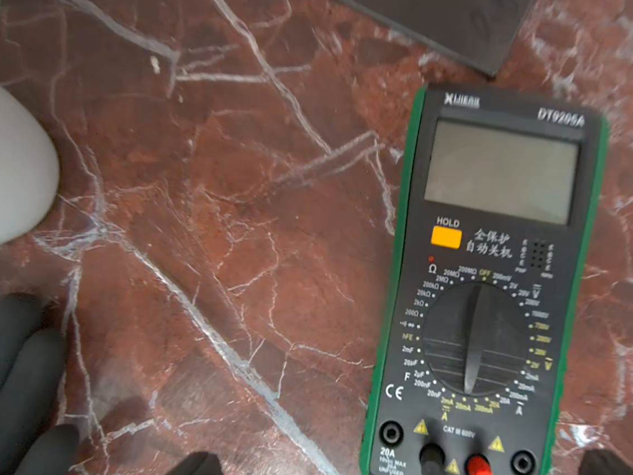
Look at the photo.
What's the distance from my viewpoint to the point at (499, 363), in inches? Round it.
around 6 in
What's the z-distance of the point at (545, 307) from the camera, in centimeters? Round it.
around 14 cm
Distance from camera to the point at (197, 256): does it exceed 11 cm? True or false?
true
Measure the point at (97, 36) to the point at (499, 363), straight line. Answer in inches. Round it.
around 10 in
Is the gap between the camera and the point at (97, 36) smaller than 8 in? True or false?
false
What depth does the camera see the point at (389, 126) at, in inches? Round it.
around 8 in
